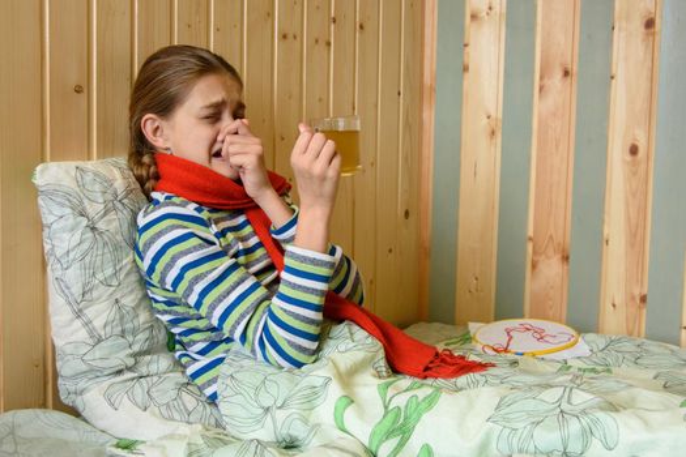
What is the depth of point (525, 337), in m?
1.795
